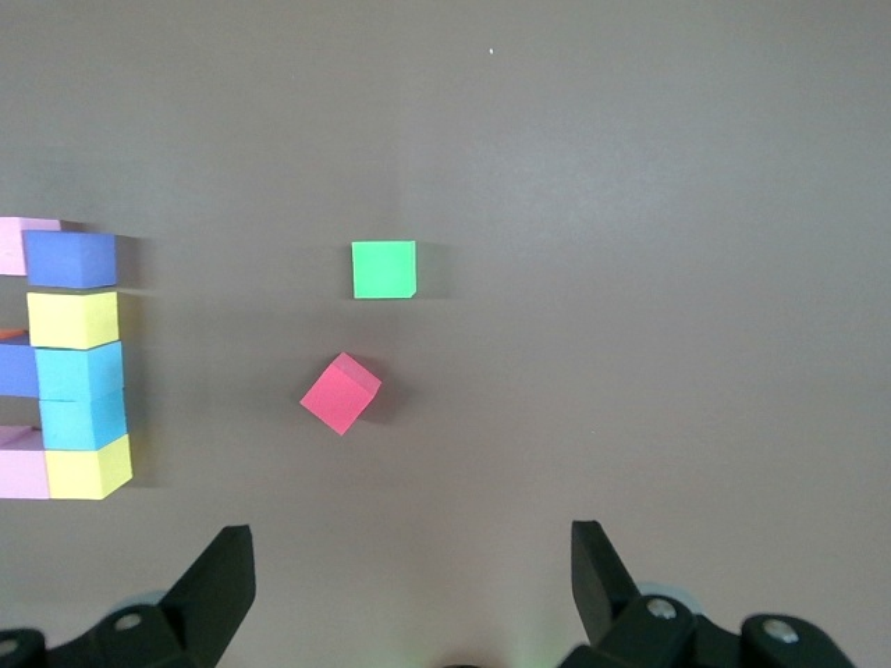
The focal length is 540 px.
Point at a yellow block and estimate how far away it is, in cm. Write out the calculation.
Pixel: (81, 473)
Endpoints: (86, 451), (96, 499)
Size in pixels = sqrt((96 - 86)**2 + (499 - 451)**2) = 49 px
Physical size ~ 5.8 cm
Distance = focal length * physical size / size in pixels = 540 * 5.8 / 49 = 63.9 cm
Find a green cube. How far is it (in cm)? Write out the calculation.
Pixel: (384, 274)
Endpoints: (354, 269), (415, 269)
Size in pixels = 415 - 354 = 61 px
Physical size ~ 6.5 cm
Distance = focal length * physical size / size in pixels = 540 * 6.5 / 61 = 57.5 cm
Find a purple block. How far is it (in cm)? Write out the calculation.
Pixel: (17, 354)
Endpoints: (19, 336), (19, 395)
Size in pixels = 395 - 336 = 59 px
Physical size ~ 6.8 cm
Distance = focal length * physical size / size in pixels = 540 * 6.8 / 59 = 62.2 cm
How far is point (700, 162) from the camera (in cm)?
59.3
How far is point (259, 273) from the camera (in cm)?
63.4
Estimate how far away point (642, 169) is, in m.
0.60
